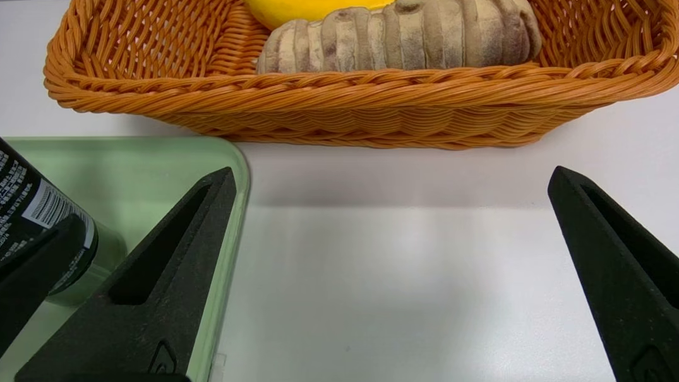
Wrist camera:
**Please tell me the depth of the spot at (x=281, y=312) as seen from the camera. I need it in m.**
0.222 metres.

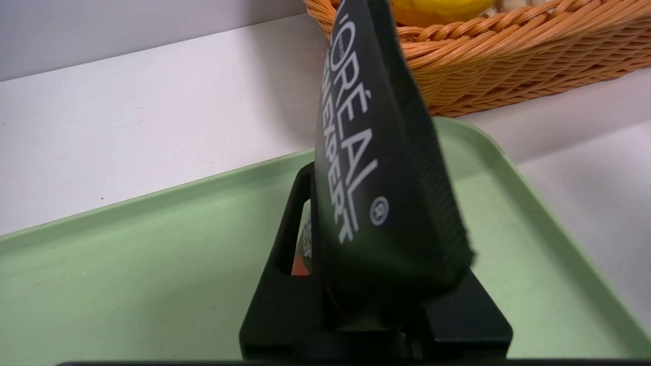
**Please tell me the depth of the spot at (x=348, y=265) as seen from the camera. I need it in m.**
0.068 metres.

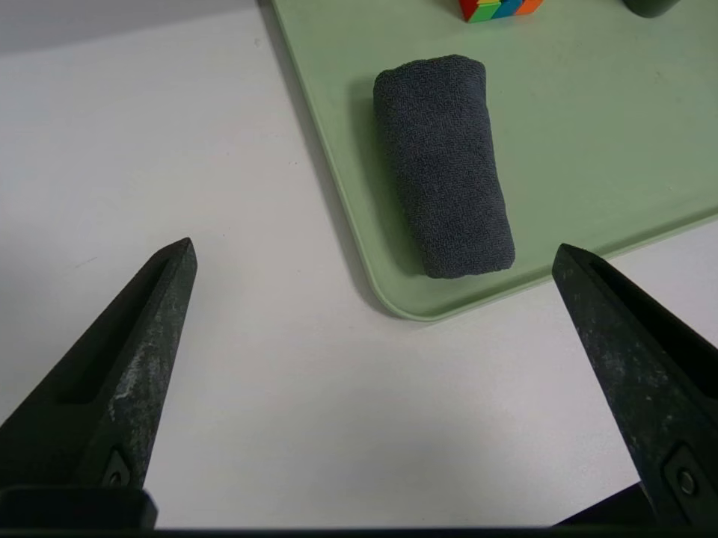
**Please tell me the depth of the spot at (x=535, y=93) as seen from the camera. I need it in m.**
0.342 metres.

